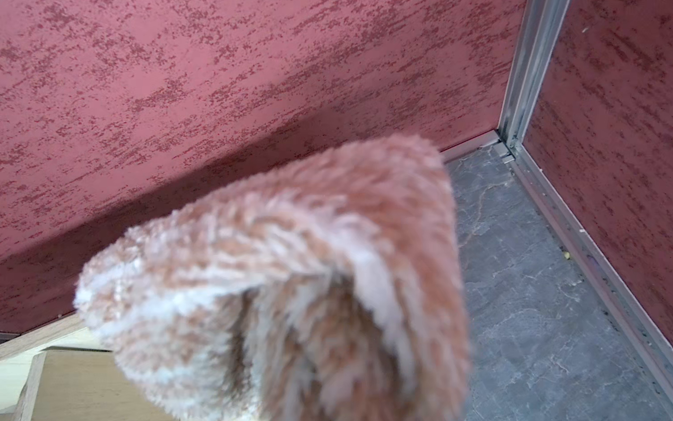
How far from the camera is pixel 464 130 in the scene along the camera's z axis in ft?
1.846

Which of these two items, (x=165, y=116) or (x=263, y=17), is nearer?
(x=263, y=17)

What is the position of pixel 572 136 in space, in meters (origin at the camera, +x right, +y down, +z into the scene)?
(0.342, -0.100, 0.440)

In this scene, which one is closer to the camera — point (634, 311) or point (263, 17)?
point (263, 17)

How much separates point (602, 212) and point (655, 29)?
0.239 meters

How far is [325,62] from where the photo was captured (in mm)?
374

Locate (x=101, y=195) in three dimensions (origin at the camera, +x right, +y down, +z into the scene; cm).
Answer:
(-35.5, -2.1, 44.8)

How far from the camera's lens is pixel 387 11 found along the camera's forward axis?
0.347m

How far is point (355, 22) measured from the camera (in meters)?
0.345

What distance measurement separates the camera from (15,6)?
0.248 meters

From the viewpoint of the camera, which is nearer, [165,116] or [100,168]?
[165,116]

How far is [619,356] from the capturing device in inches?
15.20

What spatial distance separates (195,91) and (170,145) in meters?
0.094

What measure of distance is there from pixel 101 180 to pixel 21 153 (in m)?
0.085

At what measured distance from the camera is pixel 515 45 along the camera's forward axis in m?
0.437

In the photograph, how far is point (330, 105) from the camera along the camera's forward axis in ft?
1.417

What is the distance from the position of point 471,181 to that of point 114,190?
0.577 meters

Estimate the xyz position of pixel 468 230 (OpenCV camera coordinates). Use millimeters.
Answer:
(216, 30, 499)

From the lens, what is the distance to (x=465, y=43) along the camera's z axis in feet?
1.350

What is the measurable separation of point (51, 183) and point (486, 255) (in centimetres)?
63.9

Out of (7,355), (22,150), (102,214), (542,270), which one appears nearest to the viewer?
(7,355)

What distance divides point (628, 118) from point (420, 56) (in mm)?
247

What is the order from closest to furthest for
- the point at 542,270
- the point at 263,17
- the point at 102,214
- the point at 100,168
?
the point at 263,17 < the point at 100,168 < the point at 542,270 < the point at 102,214
